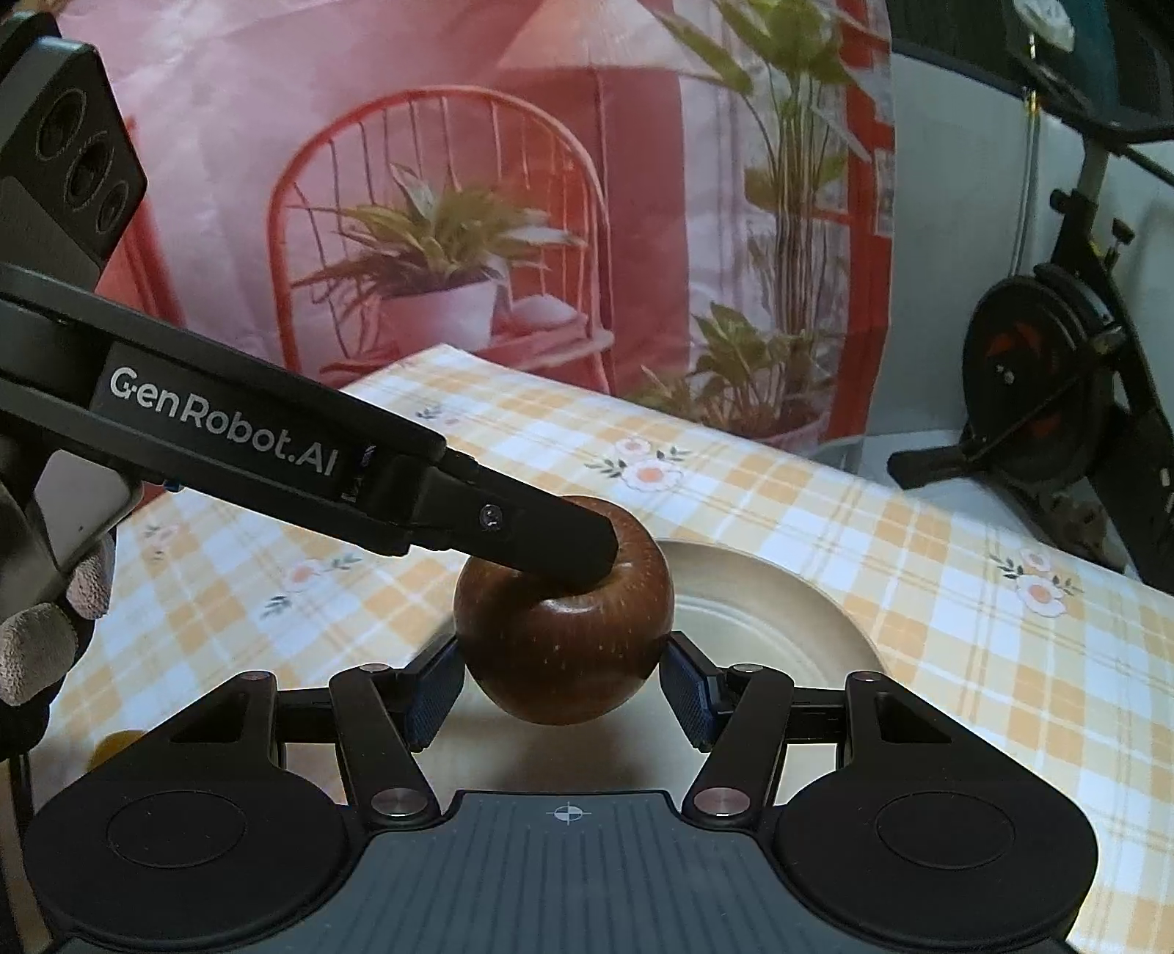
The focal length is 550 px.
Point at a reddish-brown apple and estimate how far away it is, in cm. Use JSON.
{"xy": [552, 654], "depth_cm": 11.7}
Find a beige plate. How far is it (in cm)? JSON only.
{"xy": [739, 607], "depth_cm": 23.9}
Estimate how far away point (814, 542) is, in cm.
29.0
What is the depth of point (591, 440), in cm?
40.2
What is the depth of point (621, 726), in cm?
20.9
